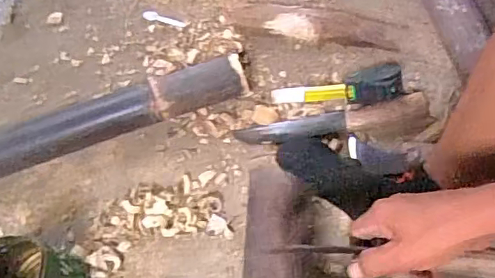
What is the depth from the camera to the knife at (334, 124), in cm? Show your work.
Edge pixels: (239, 140), (429, 100)
True span across the view ~ 29.1 cm
Span in the image = sqrt((429 - 239)**2 + (140 - 100)**2) = 194 px
Focal length ~ 510 px
Distance = focal length * true span / span in the image = 510 * 29.1 / 194 = 76.5 cm
